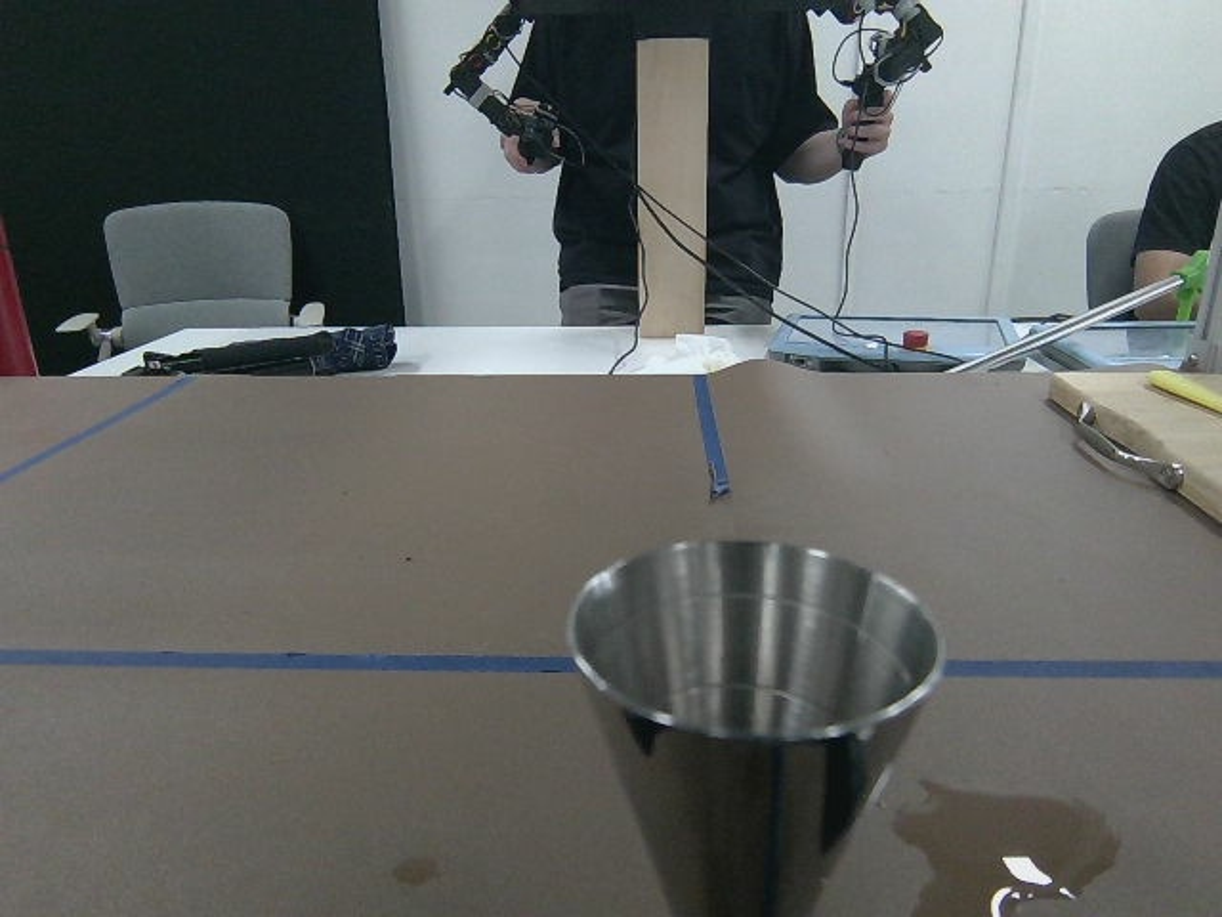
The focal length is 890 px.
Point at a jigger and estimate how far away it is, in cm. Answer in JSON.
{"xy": [760, 673], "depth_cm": 13.9}
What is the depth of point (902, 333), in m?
1.142
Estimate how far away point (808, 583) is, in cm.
13.5
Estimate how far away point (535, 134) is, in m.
1.397
